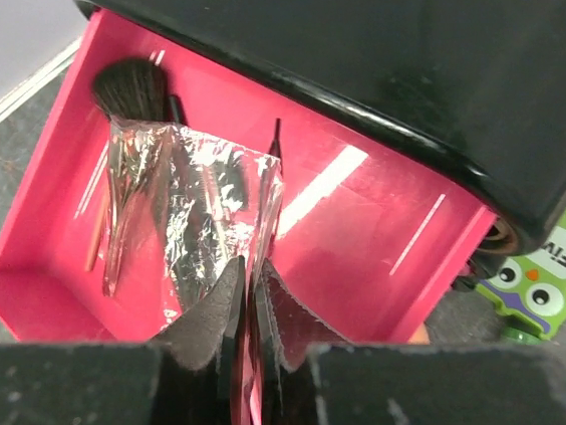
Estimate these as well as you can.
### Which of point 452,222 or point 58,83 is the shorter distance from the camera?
Going with point 452,222.

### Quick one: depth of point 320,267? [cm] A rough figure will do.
Depth: 17 centimetres.

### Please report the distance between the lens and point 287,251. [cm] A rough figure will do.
I'd say 17 centimetres.

